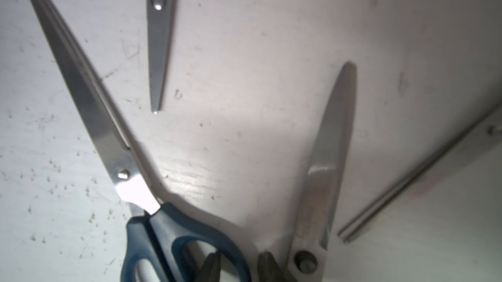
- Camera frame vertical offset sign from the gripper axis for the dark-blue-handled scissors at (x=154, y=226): up
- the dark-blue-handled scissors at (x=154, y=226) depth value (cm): 9.0
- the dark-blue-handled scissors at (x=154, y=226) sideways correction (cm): left: 4.0
